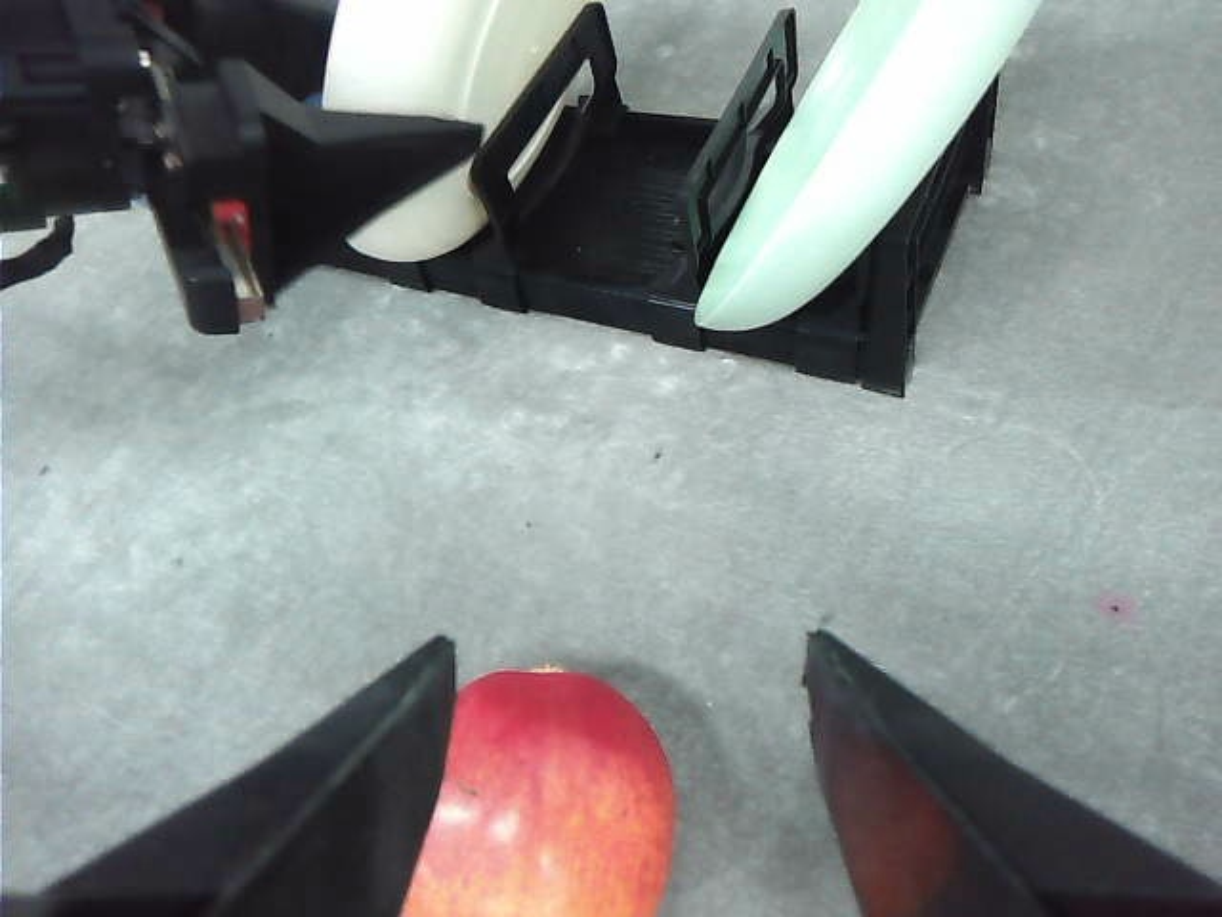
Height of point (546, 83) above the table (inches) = 2.9
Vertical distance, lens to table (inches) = 10.9
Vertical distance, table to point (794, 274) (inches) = 3.7
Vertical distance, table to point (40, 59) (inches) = 7.1
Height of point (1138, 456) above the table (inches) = 0.0
